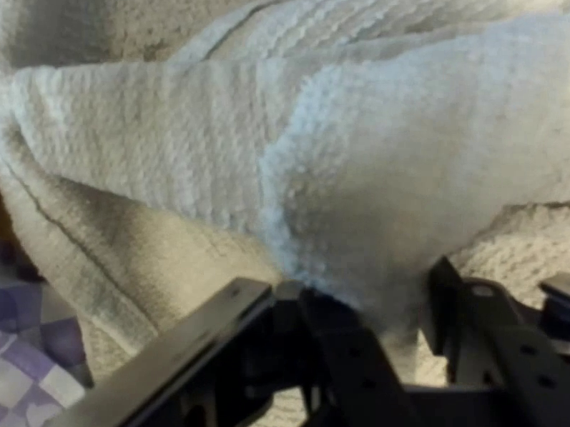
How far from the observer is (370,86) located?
0.378ft

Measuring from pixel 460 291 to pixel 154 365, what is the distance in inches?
2.79

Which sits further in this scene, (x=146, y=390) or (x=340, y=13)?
(x=340, y=13)

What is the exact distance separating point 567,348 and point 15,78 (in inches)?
5.58

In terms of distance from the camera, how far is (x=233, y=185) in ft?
0.42

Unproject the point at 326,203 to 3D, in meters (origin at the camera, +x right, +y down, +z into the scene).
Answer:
(0.009, -0.002, 0.118)

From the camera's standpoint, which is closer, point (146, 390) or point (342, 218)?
point (146, 390)

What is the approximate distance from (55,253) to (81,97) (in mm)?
44

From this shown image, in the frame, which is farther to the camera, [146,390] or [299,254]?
[299,254]

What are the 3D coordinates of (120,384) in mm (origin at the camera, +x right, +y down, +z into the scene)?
(-28, 30, 91)

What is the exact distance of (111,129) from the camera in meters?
0.12

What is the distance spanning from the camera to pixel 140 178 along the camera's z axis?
0.13m

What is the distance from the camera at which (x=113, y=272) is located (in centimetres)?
14.9

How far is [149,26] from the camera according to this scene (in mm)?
150

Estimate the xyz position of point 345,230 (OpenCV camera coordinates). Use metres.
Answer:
(0.014, 0.004, 0.121)

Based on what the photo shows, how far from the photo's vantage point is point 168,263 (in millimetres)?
156

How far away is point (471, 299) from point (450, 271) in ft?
0.06

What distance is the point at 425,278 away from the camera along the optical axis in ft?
0.45

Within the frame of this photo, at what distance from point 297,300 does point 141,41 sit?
8.7 centimetres

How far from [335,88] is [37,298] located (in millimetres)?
106

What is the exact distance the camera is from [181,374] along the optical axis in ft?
0.30
